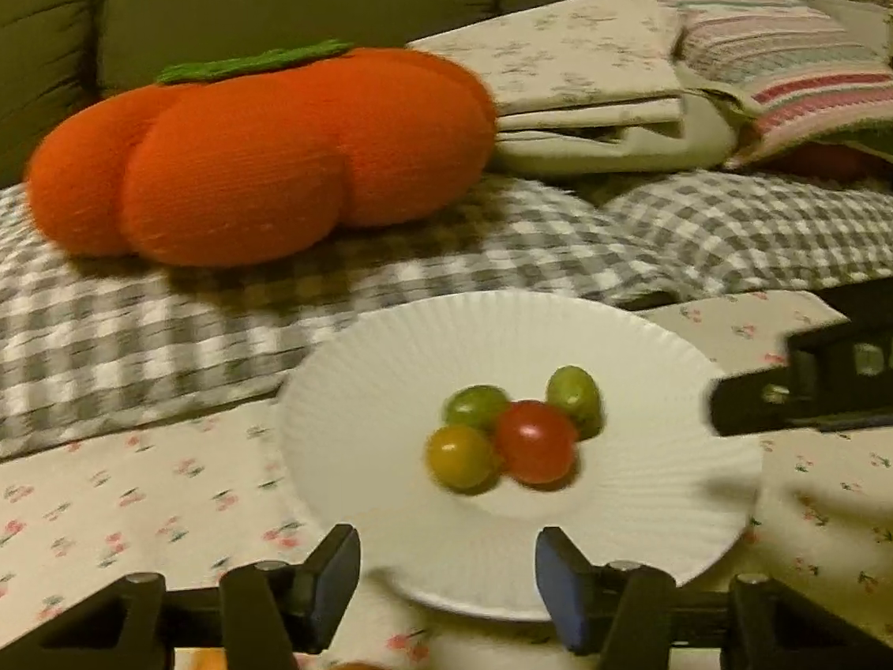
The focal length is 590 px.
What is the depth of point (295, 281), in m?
0.339
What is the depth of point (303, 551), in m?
0.238
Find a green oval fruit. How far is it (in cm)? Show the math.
Position in the image: (571, 388)
Endpoints: (554, 373), (602, 425)
Size in the image = sqrt((602 - 554)^2 + (425 - 373)^2) = 71 px
Physical size ≈ 3.5 cm
Distance from the camera = focal length * physical size / size in the image = 590 * 3.5 / 71 = 29.1 cm
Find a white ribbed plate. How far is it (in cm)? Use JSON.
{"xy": [662, 491], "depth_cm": 23.9}
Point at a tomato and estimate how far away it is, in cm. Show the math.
Position in the image: (535, 438)
Endpoints: (536, 400), (536, 484)
Size in the image = 484 - 400 = 84 px
Physical size ≈ 3.7 cm
Distance from the camera = focal length * physical size / size in the image = 590 * 3.7 / 84 = 26.0 cm
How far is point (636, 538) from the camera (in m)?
0.215
